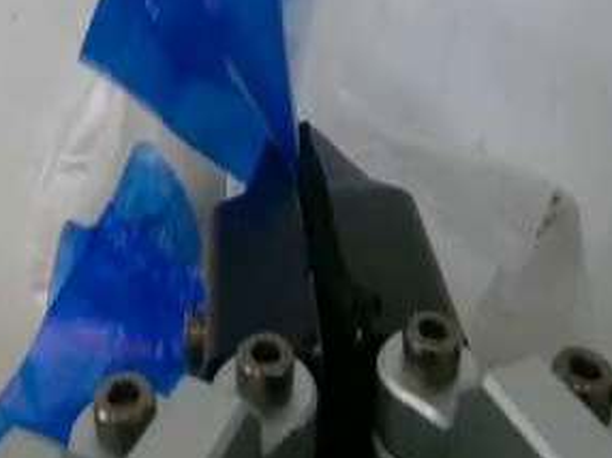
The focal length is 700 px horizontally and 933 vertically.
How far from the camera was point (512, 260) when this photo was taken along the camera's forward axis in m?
0.40

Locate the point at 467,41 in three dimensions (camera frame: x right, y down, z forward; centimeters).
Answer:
(8.3, -7.3, 36.8)

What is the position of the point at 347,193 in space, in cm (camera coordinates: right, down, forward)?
(0.7, -0.5, 12.1)

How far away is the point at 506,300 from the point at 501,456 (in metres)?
0.30

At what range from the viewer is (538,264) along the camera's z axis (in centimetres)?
39.8

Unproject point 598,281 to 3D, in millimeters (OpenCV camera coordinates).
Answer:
(155, 20, 395)

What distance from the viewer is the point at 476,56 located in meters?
0.37

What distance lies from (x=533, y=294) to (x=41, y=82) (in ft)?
0.99

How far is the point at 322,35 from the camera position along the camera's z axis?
1.237 feet

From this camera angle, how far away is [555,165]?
1.247ft

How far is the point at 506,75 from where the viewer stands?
0.37 meters

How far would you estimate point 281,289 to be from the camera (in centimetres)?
10.3

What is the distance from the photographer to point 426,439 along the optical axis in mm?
87

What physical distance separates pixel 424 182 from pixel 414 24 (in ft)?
0.21

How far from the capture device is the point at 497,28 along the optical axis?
364 mm
